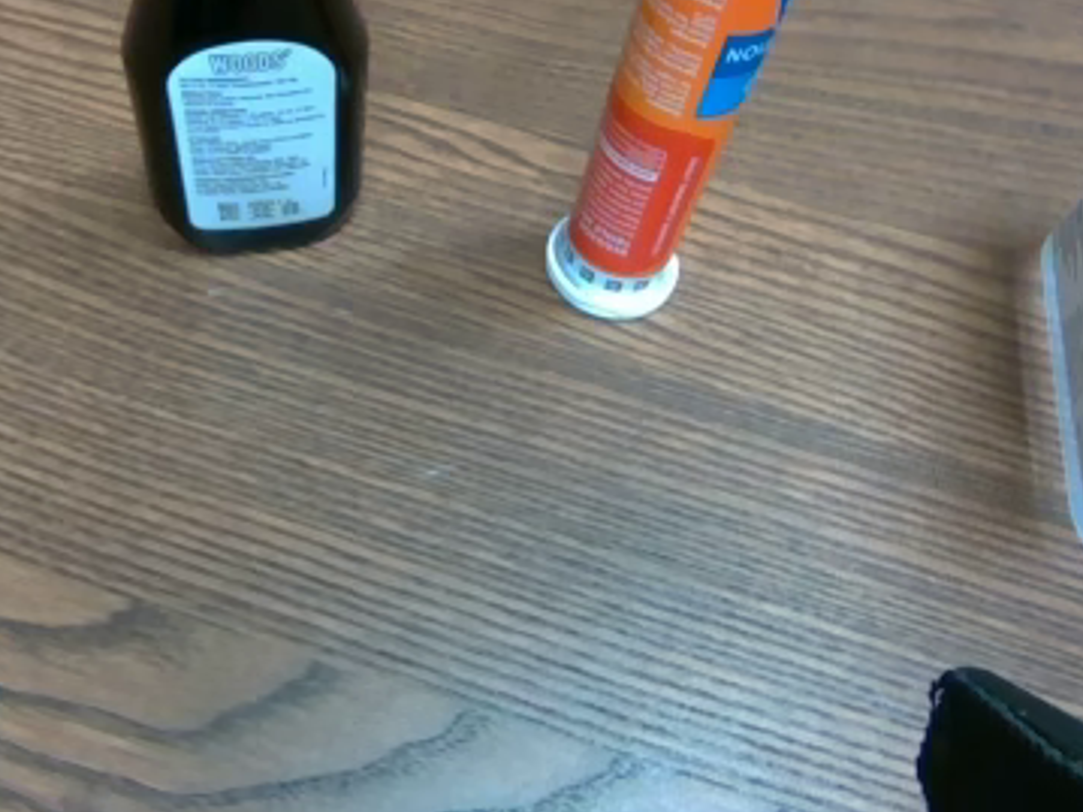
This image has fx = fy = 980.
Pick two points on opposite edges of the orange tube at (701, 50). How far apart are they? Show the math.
Actual size ≈ 2.6 cm
Edges: (634, 22), (757, 74)
Size in pixels = sqrt((757 - 634)^2 + (74 - 22)^2) = 134 px
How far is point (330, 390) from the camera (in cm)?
22.8
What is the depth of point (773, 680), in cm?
20.1
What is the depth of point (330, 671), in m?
0.192
